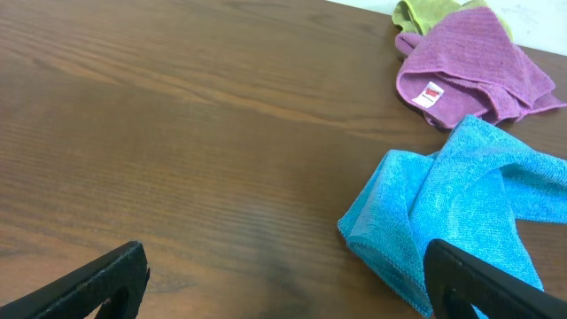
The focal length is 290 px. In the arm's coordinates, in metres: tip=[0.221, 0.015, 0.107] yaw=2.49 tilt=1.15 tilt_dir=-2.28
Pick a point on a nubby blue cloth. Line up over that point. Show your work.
Nubby blue cloth: pixel (443, 204)
Where the gripper would land: below the image
Gap right in the image ≈ 0.130 m
Gap up in the image ≈ 0.078 m
Image right, in the arm's axes = (cos(yaw), sin(yaw)) = (cos(2.49), sin(2.49)) = (-0.795, 0.606)
Image up, in the arm's axes = (-sin(yaw), cos(yaw)) = (-0.606, -0.795)
Move = gap right × image right + gap up × image up = 0.130 × (-0.795, 0.606) + 0.078 × (-0.606, -0.795) = (-0.151, 0.017) m
Goal = tip + move = (0.221, 0.015) + (-0.151, 0.017) = (0.070, 0.032) m
Distance to move = √((-0.151)² + 0.017²) = 0.152 m
Lined up before the move (within 0.02 m)? 0.152 ≥ 0.02, so no
